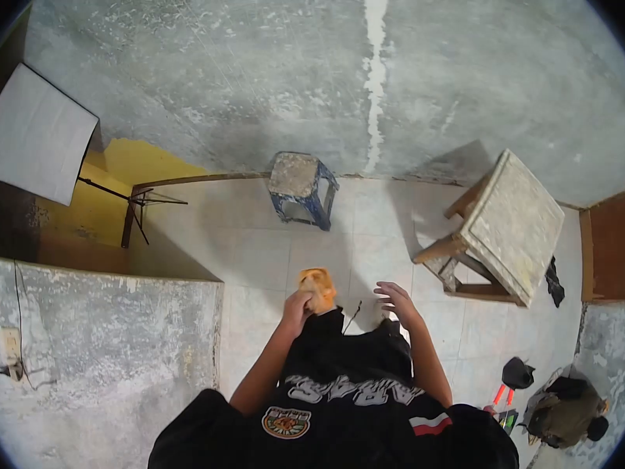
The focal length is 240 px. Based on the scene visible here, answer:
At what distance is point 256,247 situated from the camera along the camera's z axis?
5.187 feet

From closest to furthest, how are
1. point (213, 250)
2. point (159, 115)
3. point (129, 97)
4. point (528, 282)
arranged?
1. point (528, 282)
2. point (129, 97)
3. point (159, 115)
4. point (213, 250)

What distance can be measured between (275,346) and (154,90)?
3.468ft

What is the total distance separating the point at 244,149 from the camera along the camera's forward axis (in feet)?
4.23

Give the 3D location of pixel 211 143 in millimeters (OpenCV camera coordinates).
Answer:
(-565, -516, 1198)

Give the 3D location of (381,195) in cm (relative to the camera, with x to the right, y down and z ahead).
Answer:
(45.5, -25.7, 153.2)

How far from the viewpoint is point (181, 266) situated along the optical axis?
1.67m

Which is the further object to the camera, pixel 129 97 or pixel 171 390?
pixel 171 390

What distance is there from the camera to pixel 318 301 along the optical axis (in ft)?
1.88

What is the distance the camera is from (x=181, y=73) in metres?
0.64

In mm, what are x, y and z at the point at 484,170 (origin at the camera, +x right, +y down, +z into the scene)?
(1010, -387, 1113)

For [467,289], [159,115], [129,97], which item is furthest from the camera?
[467,289]

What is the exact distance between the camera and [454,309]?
1268 millimetres

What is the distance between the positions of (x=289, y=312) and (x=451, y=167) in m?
1.24

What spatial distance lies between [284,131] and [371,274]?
3.111ft

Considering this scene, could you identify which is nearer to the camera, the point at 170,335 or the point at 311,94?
the point at 311,94

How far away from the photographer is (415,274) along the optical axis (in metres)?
1.37

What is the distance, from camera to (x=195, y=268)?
1644mm

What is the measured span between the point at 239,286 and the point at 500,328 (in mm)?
1859

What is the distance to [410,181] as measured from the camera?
58.19 inches

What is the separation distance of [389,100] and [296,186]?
574mm

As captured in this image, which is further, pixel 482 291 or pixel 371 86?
pixel 482 291

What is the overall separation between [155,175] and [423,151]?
1937 mm
